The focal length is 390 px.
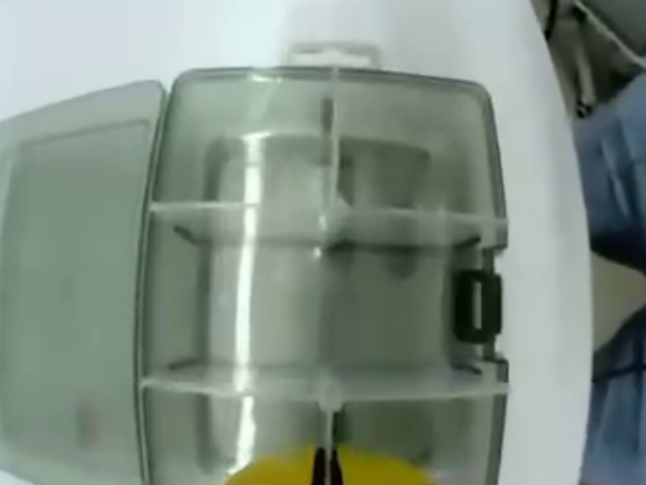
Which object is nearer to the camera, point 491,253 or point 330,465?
point 330,465

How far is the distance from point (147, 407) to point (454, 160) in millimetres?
157

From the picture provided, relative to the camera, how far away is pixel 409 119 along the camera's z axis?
153mm

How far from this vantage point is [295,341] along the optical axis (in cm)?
15.6

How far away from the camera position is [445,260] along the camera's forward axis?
164 millimetres

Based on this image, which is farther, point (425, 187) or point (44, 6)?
point (44, 6)

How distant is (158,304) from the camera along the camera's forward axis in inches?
4.87

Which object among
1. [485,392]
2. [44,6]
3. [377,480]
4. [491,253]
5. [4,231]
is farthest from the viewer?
[44,6]

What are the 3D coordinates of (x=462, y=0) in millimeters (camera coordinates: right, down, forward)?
(85, -152, 197)

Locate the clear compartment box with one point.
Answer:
[323,295]

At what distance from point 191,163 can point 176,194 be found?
2.0 cm

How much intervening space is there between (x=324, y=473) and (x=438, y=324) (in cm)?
9.0

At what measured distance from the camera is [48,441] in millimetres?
120

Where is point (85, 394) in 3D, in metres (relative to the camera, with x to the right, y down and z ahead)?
(-0.097, 0.059, 0.127)

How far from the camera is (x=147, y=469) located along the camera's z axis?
103 millimetres

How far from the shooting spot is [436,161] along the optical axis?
0.17 meters

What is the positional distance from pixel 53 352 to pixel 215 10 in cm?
19.5

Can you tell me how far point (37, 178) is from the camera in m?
0.15
